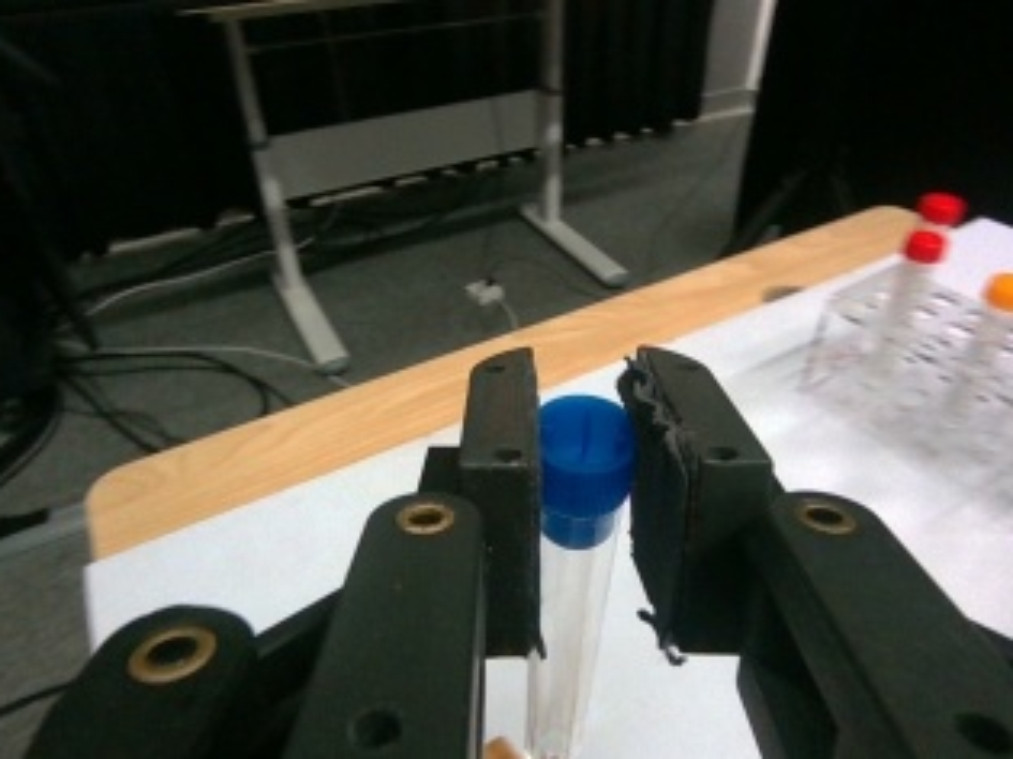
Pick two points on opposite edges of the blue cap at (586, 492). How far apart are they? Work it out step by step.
Actual size ≈ 2.1 cm
Edge pixels: (586, 397), (586, 548)
Size in pixels = 548 - 397 = 151 px
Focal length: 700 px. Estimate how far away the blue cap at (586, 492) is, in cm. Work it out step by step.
Depth = focal length · actual size / size in pixels = 700 · 2.1 / 151 = 9.7 cm
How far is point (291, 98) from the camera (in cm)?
177.6
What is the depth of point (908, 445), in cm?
43.0
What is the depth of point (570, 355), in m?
0.545
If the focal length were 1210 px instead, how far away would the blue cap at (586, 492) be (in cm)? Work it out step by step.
Depth = focal length · actual size / size in pixels = 1210 · 2.1 / 151 = 16.8 cm
